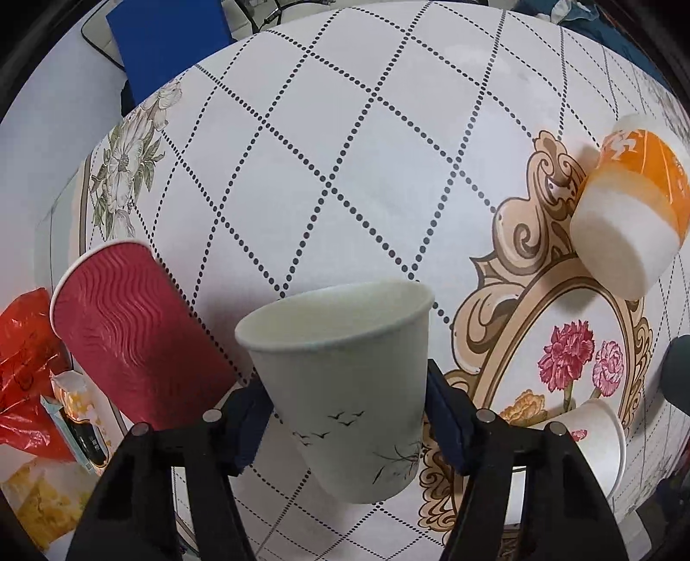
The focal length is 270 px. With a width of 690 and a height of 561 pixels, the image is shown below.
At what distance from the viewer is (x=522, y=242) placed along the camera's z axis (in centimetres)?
12.7

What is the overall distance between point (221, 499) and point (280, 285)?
0.123 meters

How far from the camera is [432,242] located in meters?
0.136

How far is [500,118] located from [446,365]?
15.7 cm

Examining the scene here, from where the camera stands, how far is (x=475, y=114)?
122 millimetres

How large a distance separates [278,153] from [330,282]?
0.287 ft

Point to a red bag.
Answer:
(26, 371)

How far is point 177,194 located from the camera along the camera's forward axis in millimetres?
159

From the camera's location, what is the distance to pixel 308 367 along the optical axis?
0.070m

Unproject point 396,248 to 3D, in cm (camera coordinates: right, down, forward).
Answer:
(2.7, -2.4, 14.0)

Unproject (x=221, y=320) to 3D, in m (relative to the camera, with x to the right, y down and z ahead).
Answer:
(-0.082, 0.018, 0.161)

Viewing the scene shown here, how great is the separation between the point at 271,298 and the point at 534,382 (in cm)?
17.2

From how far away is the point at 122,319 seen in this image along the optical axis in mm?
97

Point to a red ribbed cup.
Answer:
[130, 345]

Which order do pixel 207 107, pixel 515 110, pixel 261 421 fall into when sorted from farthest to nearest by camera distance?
pixel 207 107 → pixel 515 110 → pixel 261 421

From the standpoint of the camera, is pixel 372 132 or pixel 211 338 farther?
pixel 211 338

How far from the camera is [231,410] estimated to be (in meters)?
0.079

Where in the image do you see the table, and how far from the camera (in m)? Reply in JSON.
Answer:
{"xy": [345, 130], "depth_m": 0.137}

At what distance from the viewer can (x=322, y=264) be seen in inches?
5.79

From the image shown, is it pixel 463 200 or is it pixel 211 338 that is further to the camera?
pixel 211 338
